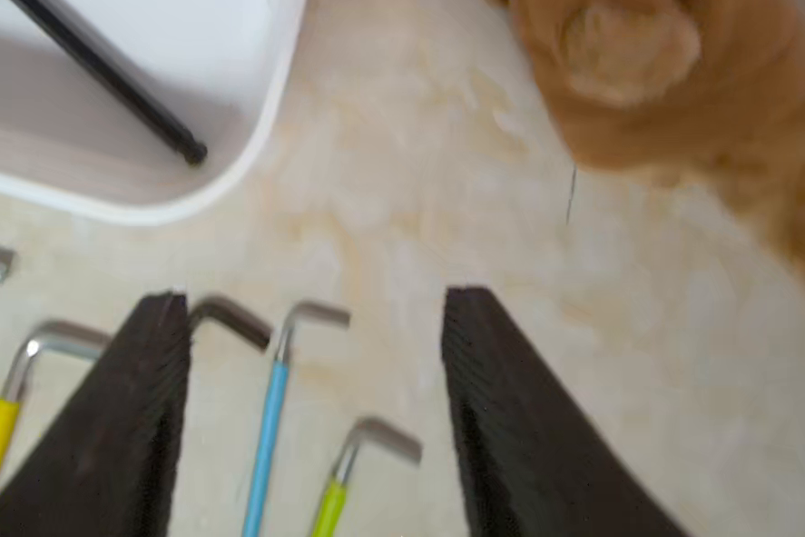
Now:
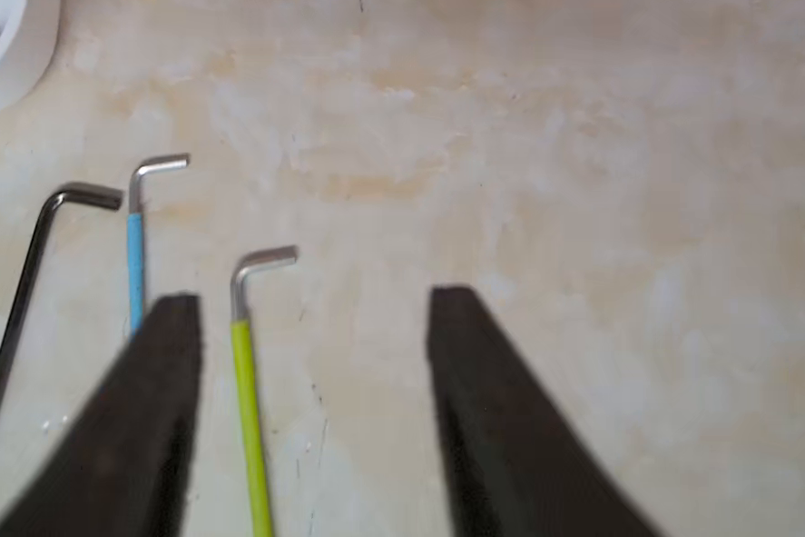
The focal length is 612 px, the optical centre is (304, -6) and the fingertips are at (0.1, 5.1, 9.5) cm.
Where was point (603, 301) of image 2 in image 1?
out of view
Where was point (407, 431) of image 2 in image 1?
out of view
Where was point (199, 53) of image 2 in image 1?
[387, 198]
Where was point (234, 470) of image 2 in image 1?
out of view
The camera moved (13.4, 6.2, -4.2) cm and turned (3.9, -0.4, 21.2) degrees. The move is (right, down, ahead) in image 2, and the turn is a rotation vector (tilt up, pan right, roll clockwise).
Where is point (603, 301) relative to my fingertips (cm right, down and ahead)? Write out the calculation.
In image 1: out of view, so can't triangulate
Estimated depth ~ 28.6 cm
Right of the camera ~ 13.9 cm
Down from the camera ~ 13.4 cm
From the fingertips = (right, down, depth) - fingertips = (13.9, 13.4, 28.6) - (0.1, 5.1, 9.5) = (13.8, 8.3, 19.1) cm
Would closing now pinch that exact spot? no
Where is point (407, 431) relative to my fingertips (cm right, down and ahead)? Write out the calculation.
In image 1: out of view, so can't triangulate
Estimated depth ~ 26.8 cm
Right of the camera ~ 4.5 cm
Down from the camera ~ 17.9 cm
From the fingertips = (right, down, depth) - fingertips = (4.5, 17.9, 26.8) - (0.1, 5.1, 9.5) = (4.4, 12.8, 17.3) cm
Would closing now pinch that exact spot? no
